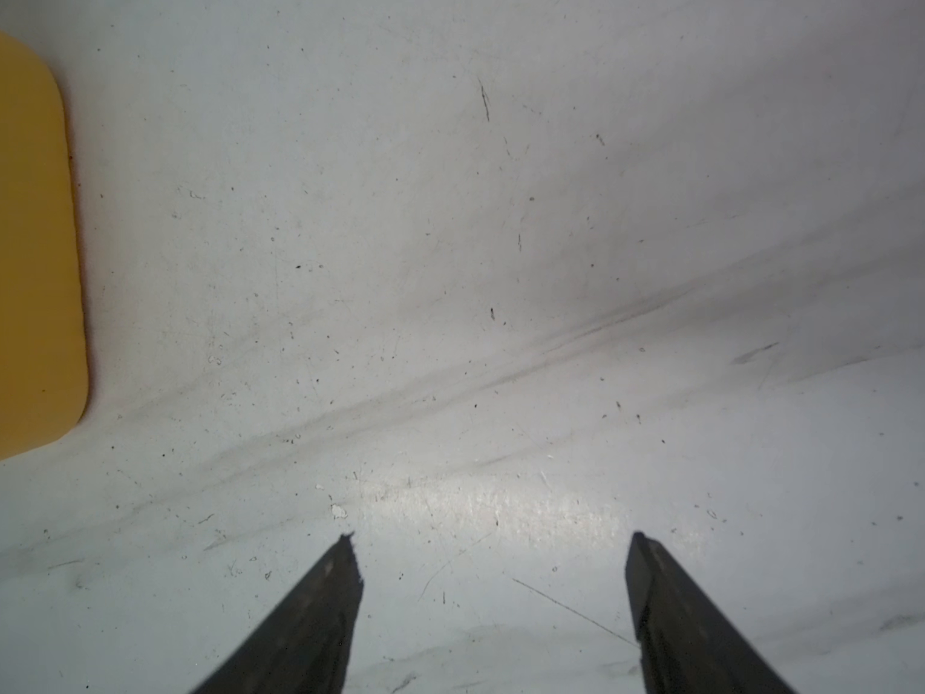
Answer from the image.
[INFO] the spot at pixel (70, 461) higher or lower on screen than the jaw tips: Higher.
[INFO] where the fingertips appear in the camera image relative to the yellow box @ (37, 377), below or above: Below.
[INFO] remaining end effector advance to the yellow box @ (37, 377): 12.2 cm.
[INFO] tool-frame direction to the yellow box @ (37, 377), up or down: Down.
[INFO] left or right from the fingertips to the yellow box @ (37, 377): Left.
